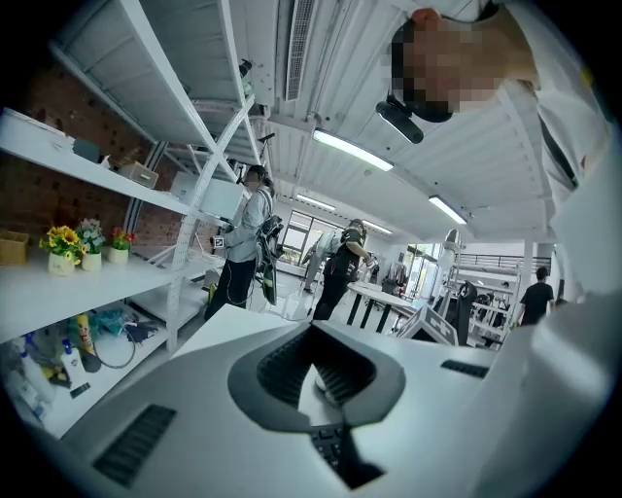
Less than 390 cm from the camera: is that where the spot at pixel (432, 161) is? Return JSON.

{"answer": true}

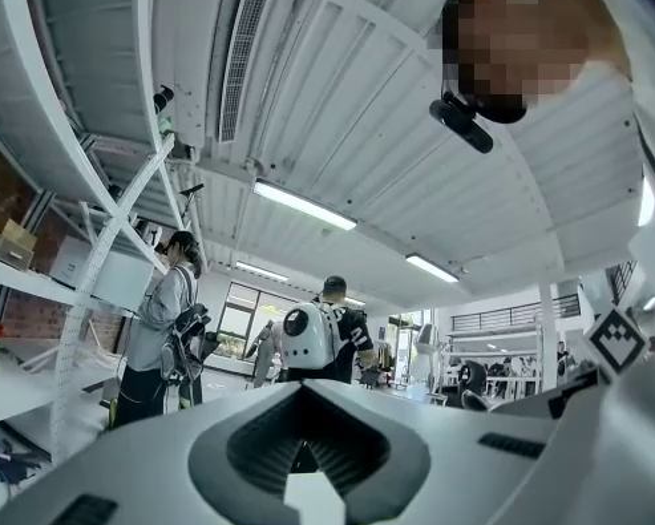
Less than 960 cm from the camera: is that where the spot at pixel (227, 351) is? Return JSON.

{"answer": true}

